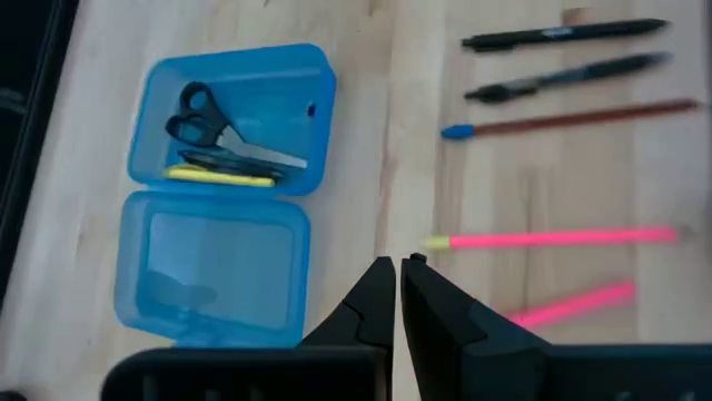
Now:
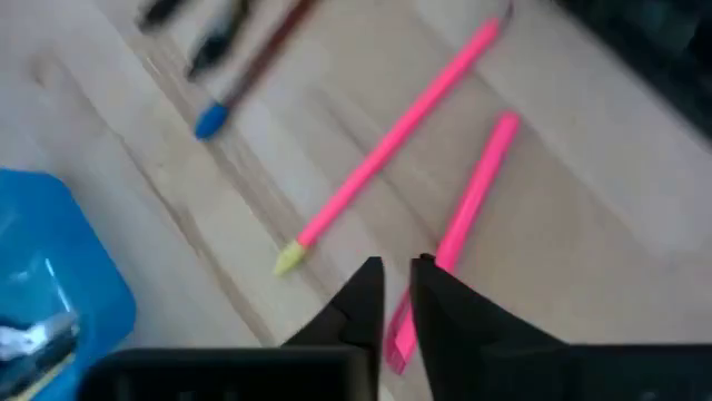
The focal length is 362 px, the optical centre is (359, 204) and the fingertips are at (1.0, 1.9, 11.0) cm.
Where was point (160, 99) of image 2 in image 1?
[434, 92]
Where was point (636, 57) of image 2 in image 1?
out of view
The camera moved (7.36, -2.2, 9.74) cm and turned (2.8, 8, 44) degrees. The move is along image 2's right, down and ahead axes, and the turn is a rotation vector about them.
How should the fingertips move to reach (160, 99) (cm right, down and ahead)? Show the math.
Same point in image 1: (434, 92)
Lens distortion: small
Corrected for the turn = (434, 92) rotated by (-2.8, -8, -44) degrees = (296, 108)
Shift in x = 296 - 160 = 136 px
Pixels from centre = 296 - 359 = -63 px
Depth = (focal length * move right - pixels from centre * move ahead) / shift = (362 * 7.36 - (-63) * 9.74) / 136 = (2664.32 - (-613.62)) / 136 = 3277.94 / 136 = 24.1 cm
Right of the camera = (x - centre x) * depth / focal length = (160 - 359) * 24.1 / 362 = -13.2 cm
Down from the camera = (y - centre y) * depth / focal length = (99 - 204) * 24.1 / 362 = -7.0 cm
From the fingertips = (right, down, depth) - fingertips = (-13.2, -7.0, 24.1) - (1.0, 1.9, 11.0) = (-14.2, -8.9, 13.1) cm
Would closing now pinch that exact spot? no
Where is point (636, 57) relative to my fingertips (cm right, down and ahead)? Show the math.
Same point in image 1: out of view, so can't triangulate
Depth by eye ~ 15.1 cm
Right of the camera ~ 11.8 cm
Down from the camera ~ -6.2 cm
From the fingertips = (right, down, depth) - fingertips = (11.8, -6.2, 15.1) - (1.0, 1.9, 11.0) = (10.8, -8.1, 4.1) cm
Would closing now pinch that exact spot? no
